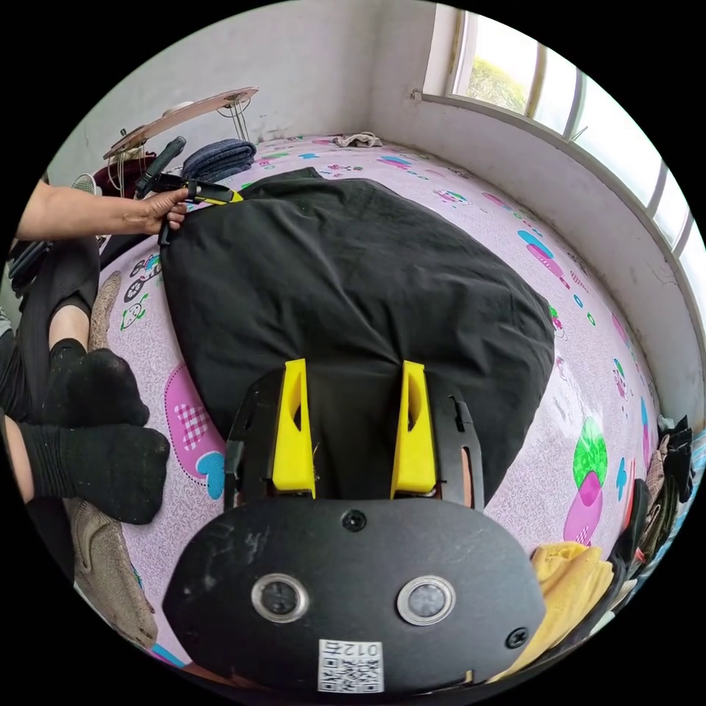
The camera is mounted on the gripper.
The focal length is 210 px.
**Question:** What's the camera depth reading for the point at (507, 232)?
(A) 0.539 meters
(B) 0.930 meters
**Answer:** (A) 0.539 meters

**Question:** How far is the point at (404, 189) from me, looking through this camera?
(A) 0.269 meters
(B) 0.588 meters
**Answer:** (B) 0.588 meters

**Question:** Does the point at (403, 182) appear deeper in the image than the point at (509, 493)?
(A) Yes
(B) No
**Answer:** (A) Yes

